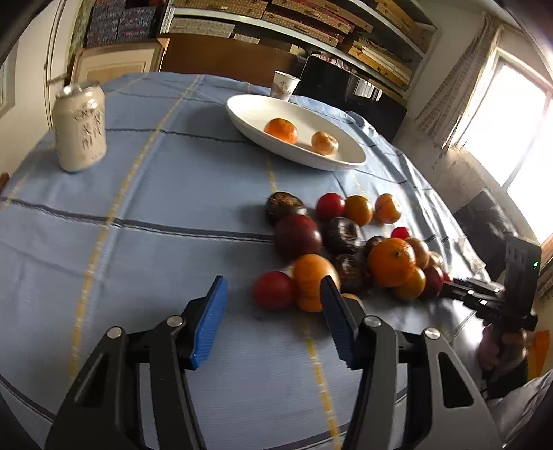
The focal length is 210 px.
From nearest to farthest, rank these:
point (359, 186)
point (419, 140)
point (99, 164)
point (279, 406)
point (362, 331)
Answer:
point (362, 331), point (279, 406), point (99, 164), point (359, 186), point (419, 140)

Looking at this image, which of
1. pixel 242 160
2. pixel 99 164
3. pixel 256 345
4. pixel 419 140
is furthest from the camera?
pixel 419 140

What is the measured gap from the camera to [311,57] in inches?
38.63

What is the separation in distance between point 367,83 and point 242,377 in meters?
1.664

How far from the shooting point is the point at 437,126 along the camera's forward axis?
1.111 metres

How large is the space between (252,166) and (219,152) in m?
0.047

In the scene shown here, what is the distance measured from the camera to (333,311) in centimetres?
9.4

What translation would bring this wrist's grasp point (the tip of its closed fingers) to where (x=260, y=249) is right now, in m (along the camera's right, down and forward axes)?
(-0.011, -0.017, 0.047)

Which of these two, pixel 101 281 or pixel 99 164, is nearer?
pixel 101 281

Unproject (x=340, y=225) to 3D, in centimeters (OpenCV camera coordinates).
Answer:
(6.6, -0.2, 20.2)

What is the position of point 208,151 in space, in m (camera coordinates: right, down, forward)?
(-0.081, -0.097, 0.246)

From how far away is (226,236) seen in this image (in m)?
0.174

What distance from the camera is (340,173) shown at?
1.072 ft

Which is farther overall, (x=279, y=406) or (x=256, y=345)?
(x=256, y=345)

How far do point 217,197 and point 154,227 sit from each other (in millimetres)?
69

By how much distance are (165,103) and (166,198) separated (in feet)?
0.874

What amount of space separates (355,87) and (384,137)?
1.749ft

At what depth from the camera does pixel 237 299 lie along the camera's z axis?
0.141 m

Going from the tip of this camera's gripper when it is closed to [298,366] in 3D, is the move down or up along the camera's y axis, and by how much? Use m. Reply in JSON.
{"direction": "down", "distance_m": 0.055}

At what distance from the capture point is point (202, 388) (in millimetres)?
91

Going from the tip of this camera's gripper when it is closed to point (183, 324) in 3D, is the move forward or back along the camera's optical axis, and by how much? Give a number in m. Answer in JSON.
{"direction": "back", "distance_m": 0.058}

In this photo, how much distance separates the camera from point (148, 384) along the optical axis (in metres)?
0.080

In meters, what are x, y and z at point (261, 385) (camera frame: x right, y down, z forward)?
(-0.007, 0.094, 0.102)

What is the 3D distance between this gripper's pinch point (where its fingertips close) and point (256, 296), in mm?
16

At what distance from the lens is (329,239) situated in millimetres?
199

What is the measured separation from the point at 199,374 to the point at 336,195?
8.09 inches

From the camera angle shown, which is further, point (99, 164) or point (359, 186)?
point (359, 186)
